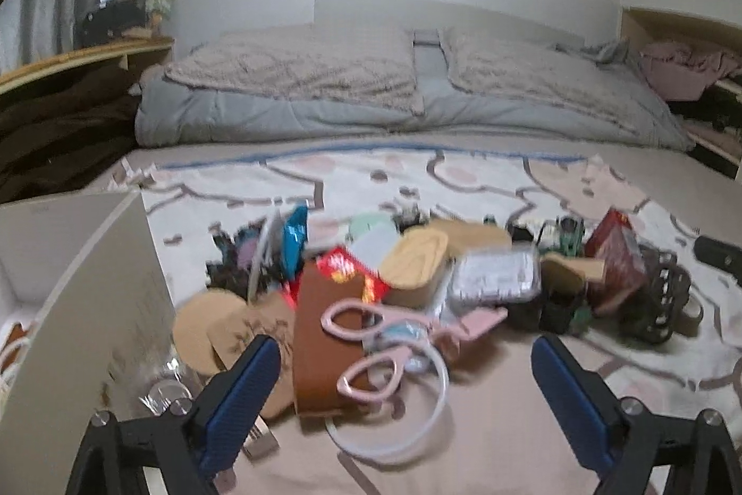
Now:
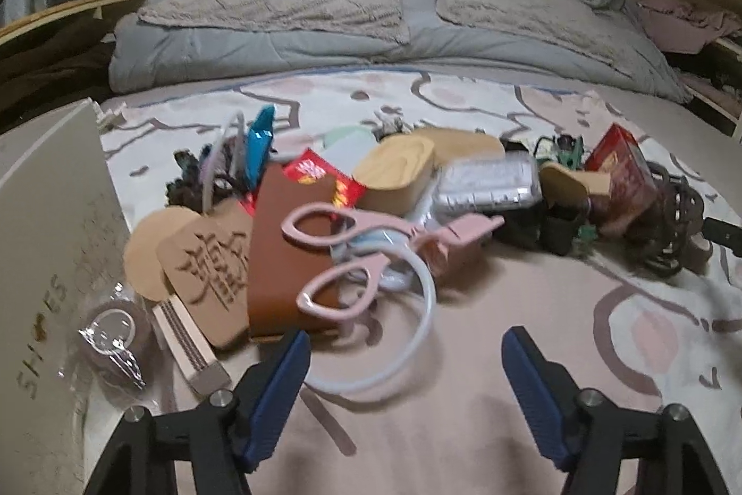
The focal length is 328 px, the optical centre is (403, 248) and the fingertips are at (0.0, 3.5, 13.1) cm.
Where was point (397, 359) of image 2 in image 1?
[418, 430]
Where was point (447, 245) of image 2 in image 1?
[458, 339]
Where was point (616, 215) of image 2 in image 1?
[610, 295]
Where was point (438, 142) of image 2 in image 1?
[452, 234]
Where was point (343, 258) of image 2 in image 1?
[372, 349]
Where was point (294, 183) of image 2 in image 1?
[329, 280]
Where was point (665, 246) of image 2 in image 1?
[656, 317]
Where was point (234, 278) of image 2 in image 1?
[279, 360]
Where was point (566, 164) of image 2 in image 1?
[567, 249]
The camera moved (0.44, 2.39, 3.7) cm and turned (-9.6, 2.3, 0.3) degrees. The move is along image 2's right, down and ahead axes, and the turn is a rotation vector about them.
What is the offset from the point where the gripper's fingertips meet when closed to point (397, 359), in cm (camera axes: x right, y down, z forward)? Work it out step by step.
In image 1: (418, 430)
Lens distortion: too large to triangulate
Depth by eye ≈ 13.7 cm
Right of the camera ≈ -0.3 cm
Down from the camera ≈ 4.8 cm
Offset = (right, down, depth) - fingertips = (-0.3, 4.8, 13.7) - (0.0, 3.5, 13.1) = (-0.3, 1.3, 0.6) cm
Between the fingers? maybe
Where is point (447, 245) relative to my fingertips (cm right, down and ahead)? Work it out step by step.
In image 1: (458, 339)
Lens distortion: too large to triangulate
Depth by eye ≈ 16.8 cm
Right of the camera = (x - centre x) × depth / focal length = (447 - 403) × 16.8 / 328 = 2.3 cm
Down from the camera = (y - centre y) × depth / focal length = (245 - 248) × 16.8 / 328 = -0.2 cm
Offset = (right, down, depth) - fingertips = (2.3, -0.2, 16.8) - (0.0, 3.5, 13.1) = (2.3, -3.7, 3.7) cm
Between the fingers? no
